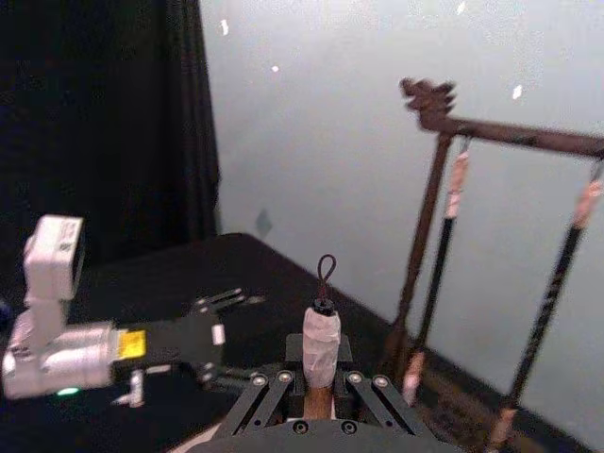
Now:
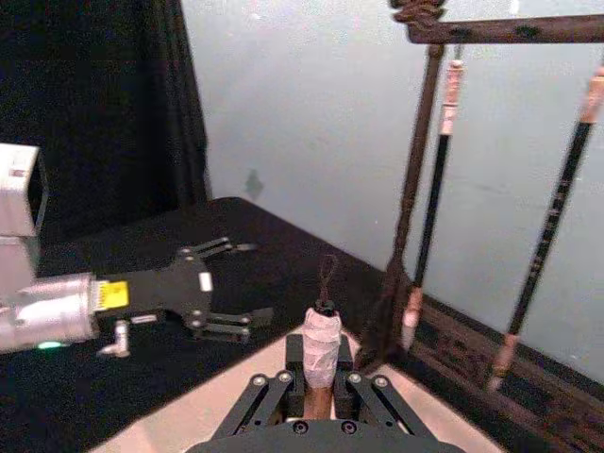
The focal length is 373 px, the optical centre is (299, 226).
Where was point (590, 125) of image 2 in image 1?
[580, 230]
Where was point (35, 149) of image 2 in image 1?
[80, 221]
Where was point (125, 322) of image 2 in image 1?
[140, 372]
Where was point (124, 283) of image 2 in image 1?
[141, 333]
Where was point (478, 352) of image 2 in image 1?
[476, 420]
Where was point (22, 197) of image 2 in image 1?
[67, 269]
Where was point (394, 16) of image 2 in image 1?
[408, 105]
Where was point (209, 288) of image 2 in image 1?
[221, 341]
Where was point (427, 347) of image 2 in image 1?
[427, 409]
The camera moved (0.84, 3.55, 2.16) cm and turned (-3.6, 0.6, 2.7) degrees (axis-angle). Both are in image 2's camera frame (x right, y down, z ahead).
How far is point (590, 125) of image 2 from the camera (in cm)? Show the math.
Match in image 1: (580, 230)
Lens distortion: small
With the camera's turn undone = (580, 230) rotated by (3.6, -0.6, -2.7) degrees = (574, 194)
Parallax in y = 194 - 125 = 69 px
Pixels from centre = 194 - 226 = -32 px
Depth = (focal length · move down - pixels from centre · move ahead) / parallax = (373 · 3.55 - (-32) · 2.16) / 69 = (1324.15 - (-69.12)) / 69 = 1393.27 / 69 = 20.2 cm
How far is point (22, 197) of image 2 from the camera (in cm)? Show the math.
Match in image 1: (67, 269)
Lens distortion: small
With the camera's turn undone = (67, 269) rotated by (3.6, -0.6, -2.7) degrees = (65, 257)
Parallax in y = 257 - 197 = 60 px
Pixels from centre = 257 - 226 = 31 px
Depth = (focal length · move down - pixels from centre · move ahead) / parallax = (373 · 3.55 - 31 · 2.16) / 60 = (1324.15 - 66.96) / 60 = 1257.19 / 60 = 21.0 cm
